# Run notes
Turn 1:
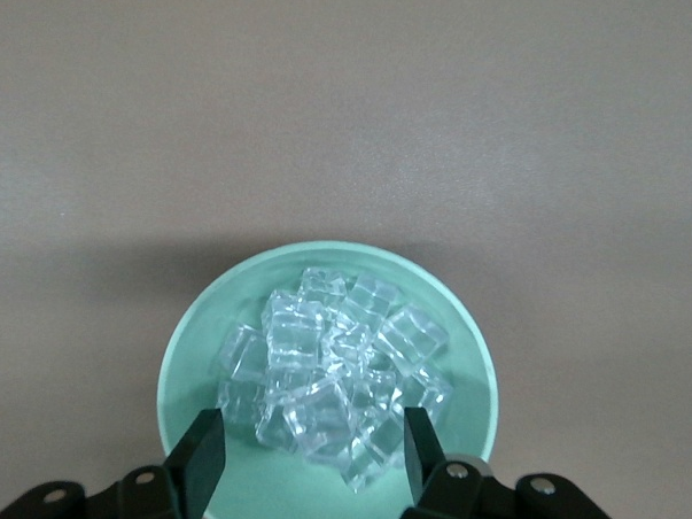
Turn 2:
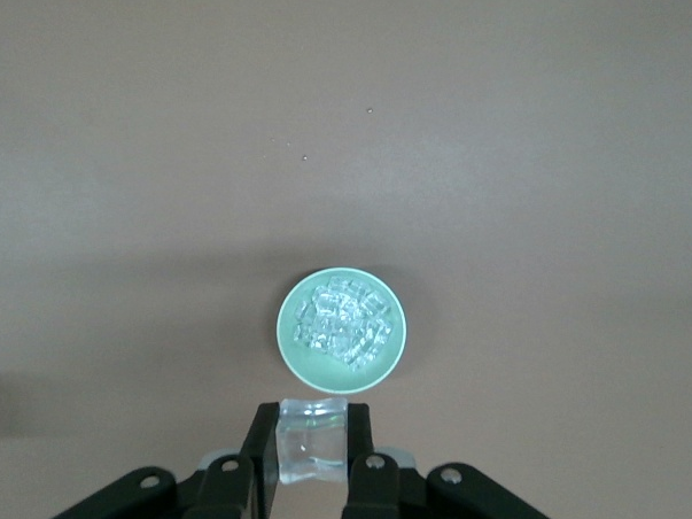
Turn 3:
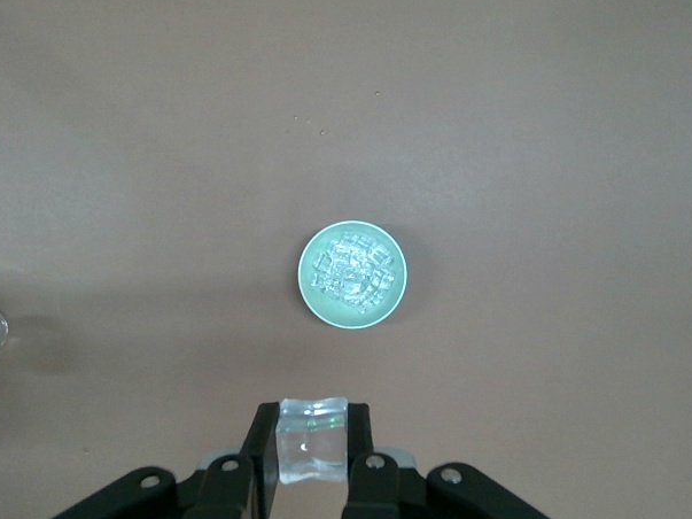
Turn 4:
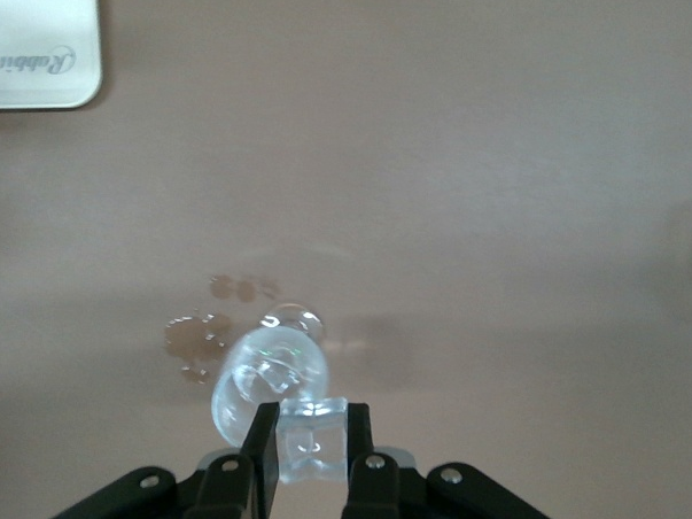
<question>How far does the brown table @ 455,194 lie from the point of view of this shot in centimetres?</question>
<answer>About 46.0 centimeters from the camera.</answer>
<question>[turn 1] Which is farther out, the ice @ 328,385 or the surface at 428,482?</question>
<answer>The ice @ 328,385 is more distant.</answer>
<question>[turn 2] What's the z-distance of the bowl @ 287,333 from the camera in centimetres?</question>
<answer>About 46.7 centimeters from the camera.</answer>
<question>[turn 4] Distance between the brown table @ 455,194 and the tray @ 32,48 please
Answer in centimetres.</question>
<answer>approx 44.8 centimeters</answer>
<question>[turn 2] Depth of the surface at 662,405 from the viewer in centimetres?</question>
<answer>Maybe 51.9 centimeters.</answer>
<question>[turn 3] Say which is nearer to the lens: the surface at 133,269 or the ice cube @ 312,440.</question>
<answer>The ice cube @ 312,440, it seems.</answer>
